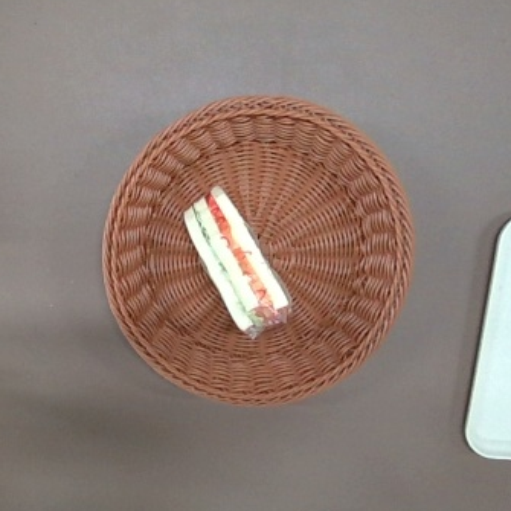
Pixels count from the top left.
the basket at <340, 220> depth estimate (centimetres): 59.0
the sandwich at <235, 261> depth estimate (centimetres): 52.4
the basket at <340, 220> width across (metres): 0.291
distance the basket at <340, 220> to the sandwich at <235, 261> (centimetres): 13.9
